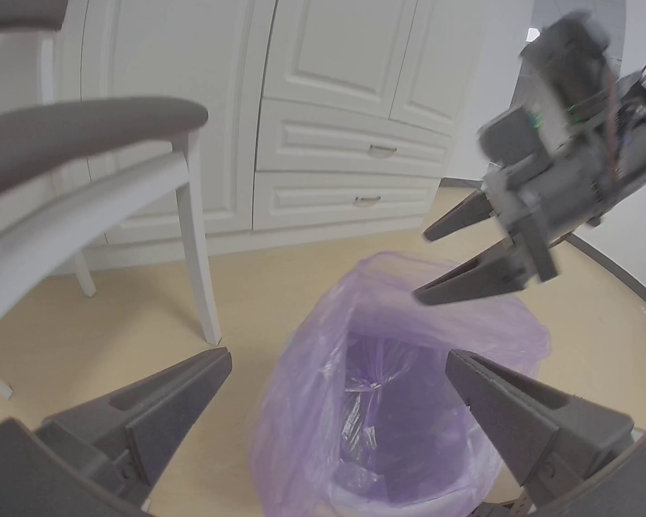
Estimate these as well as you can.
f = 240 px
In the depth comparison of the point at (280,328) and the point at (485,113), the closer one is the point at (280,328).
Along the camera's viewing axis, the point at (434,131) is 29.8 inches out.
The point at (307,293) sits 24.9 inches from the camera.
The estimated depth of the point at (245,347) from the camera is 18.6 inches.
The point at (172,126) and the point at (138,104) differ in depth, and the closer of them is the point at (138,104).
